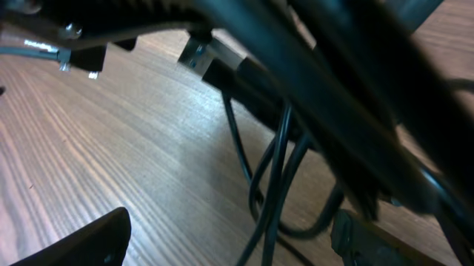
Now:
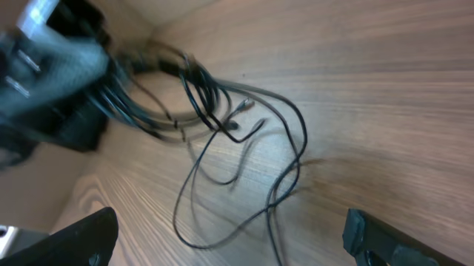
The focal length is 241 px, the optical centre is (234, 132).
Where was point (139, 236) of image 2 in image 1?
[36, 170]
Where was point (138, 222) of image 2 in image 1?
[39, 149]
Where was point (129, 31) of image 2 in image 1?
out of view
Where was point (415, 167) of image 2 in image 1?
out of view
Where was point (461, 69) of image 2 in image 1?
out of view
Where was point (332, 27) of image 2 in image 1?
out of view
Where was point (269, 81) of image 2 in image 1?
out of view
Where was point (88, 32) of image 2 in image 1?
out of view
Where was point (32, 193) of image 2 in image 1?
out of view
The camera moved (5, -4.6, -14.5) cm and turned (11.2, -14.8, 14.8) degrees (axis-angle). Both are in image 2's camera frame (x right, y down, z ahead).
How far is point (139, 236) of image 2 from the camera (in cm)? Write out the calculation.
Match in image 1: (36, 170)
Lens distortion: small
Corrected for the turn = (36, 170) rotated by (-11.2, 14.8, -14.8) degrees = (134, 249)
Disparity in y = 249 - 236 = 13 px
Pixels from centre = 249 - 132 = 117 px
Depth = (focal length · move down - pixels from centre · move ahead) / disparity = (241 · (-4.6) - 117 · (-14.5)) / 13 = (-1108.6 - (-1696.5)) / 13 = 587.9 / 13 = 45.2 cm
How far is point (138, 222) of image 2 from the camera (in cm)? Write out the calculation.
Match in image 1: (39, 149)
Lens distortion: small
Corrected for the turn = (39, 149) rotated by (-11.2, 14.8, -14.8) degrees = (134, 229)
Disparity in y = 229 - 222 = 7 px, too small to triangulate
Estimated depth ≈ 46.6 cm
